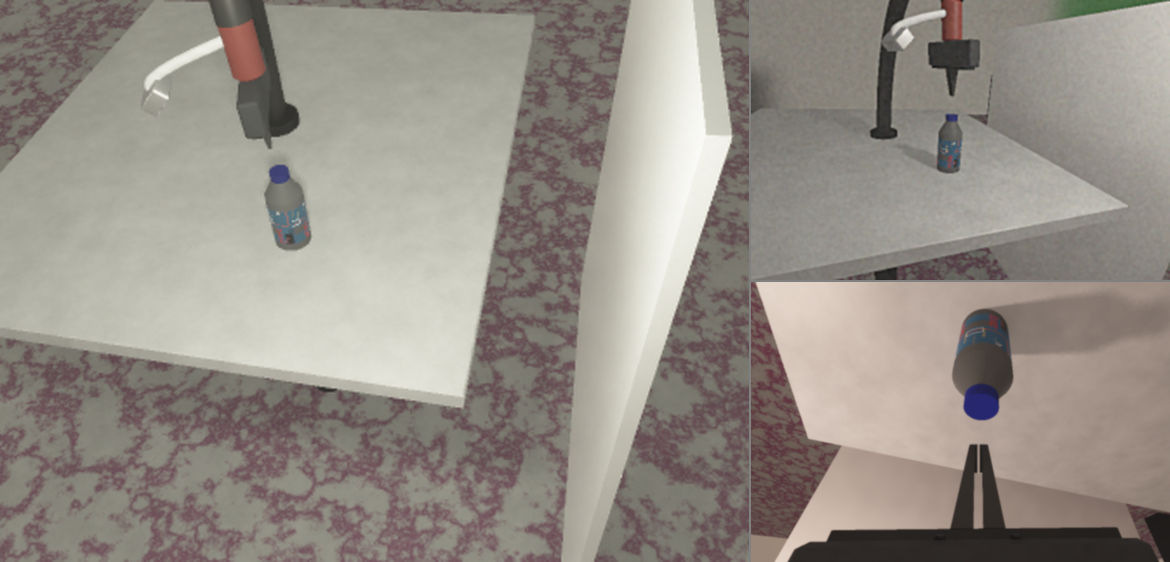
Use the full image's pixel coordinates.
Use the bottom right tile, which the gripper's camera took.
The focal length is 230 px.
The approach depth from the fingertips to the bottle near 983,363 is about seventy-four millimetres.
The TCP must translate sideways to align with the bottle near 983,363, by four millimetres right.
